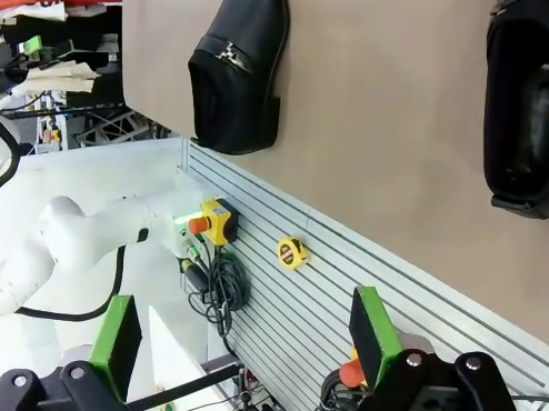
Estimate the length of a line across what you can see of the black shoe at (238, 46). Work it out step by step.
Actual size: about 10.2 cm
Endpoints: (199, 42), (282, 52)
Apparent size = sqrt((282 - 199)^2 + (52 - 42)^2) = 84 px
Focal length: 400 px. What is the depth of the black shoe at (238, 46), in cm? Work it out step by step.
Distance = focal length * actual size / apparent size = 400 * 10.2 / 84 = 48.6 cm
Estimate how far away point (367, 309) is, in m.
0.118
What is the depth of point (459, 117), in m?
0.302
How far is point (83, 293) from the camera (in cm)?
167.8
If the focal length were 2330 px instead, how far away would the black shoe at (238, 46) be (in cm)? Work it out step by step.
Distance = focal length * actual size / apparent size = 2330 * 10.2 / 84 = 282.9 cm
